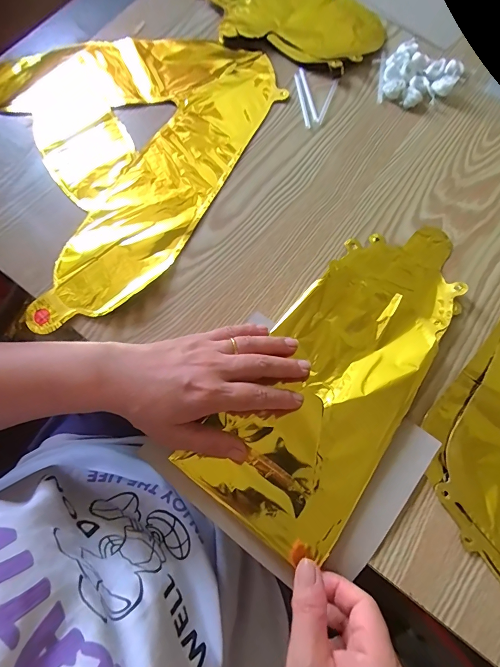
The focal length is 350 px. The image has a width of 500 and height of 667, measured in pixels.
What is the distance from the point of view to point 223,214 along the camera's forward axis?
37.4 centimetres

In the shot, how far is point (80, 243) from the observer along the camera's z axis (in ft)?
1.180

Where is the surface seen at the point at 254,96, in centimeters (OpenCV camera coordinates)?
(0.6, -28.7, 42.7)

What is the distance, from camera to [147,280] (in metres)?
0.335

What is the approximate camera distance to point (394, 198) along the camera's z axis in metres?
0.379

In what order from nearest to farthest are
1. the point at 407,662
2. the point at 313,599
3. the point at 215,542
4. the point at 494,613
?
the point at 313,599 → the point at 494,613 → the point at 215,542 → the point at 407,662

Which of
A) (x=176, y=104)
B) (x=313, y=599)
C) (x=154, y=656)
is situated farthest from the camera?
(x=176, y=104)

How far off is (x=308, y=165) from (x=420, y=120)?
14.8 cm

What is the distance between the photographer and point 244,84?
17.12 inches

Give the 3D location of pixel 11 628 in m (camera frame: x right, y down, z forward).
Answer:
(-0.104, 0.129, 0.154)

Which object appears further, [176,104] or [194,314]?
[176,104]

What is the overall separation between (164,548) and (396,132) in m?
0.497

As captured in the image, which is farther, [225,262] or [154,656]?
[225,262]

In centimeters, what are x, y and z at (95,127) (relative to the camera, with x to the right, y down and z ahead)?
(-18.3, -24.4, 41.7)

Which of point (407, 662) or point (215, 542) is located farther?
point (407, 662)

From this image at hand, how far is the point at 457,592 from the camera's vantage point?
0.859 ft

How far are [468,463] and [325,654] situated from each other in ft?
0.577

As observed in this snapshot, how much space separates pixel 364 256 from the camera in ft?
1.167

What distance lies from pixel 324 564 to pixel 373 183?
0.368 metres

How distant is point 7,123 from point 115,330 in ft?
1.013

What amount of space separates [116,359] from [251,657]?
30.3 centimetres

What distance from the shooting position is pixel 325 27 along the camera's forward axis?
0.463 meters

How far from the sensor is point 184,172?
0.391 m
